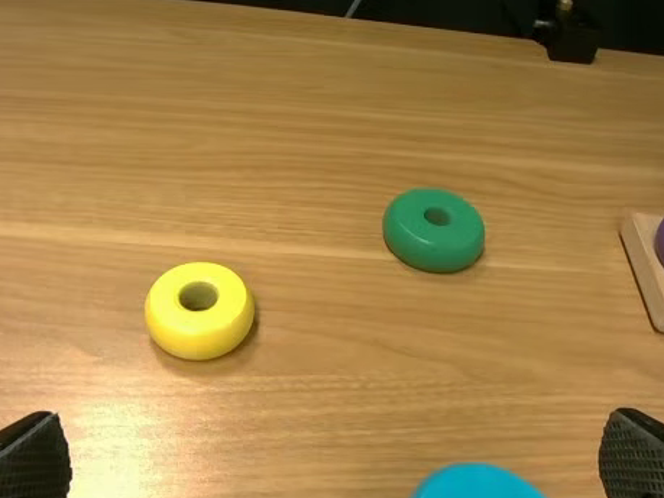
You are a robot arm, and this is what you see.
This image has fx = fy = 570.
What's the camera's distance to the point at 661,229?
318 mm
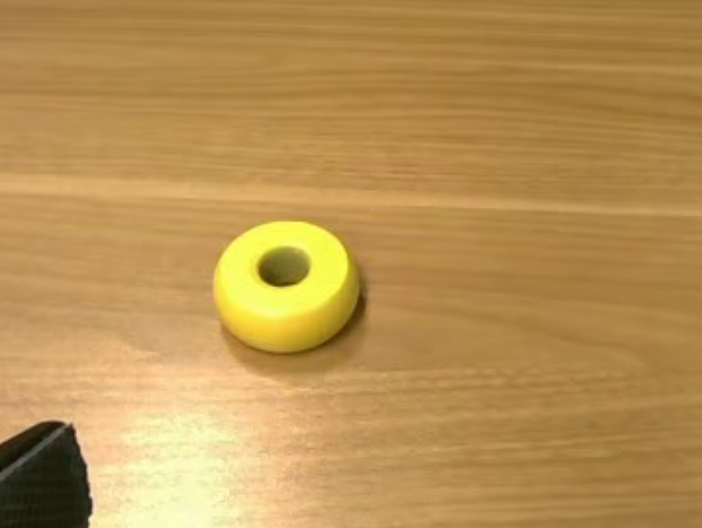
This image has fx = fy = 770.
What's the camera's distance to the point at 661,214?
306 mm
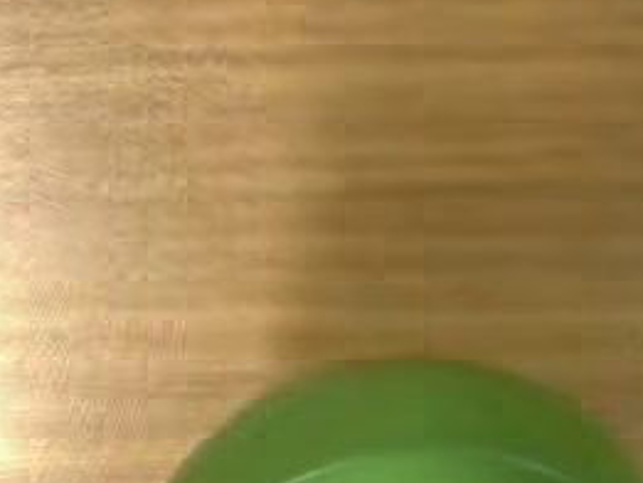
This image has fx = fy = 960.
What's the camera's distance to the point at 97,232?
127 mm
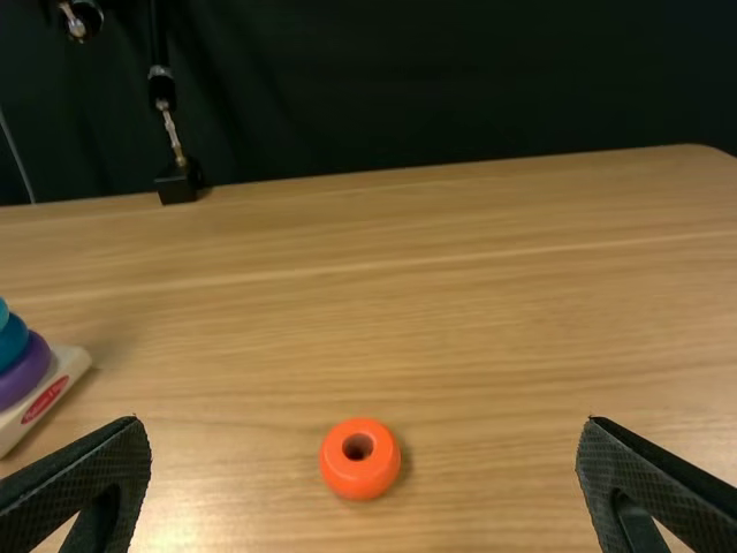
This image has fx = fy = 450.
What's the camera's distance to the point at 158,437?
280 mm
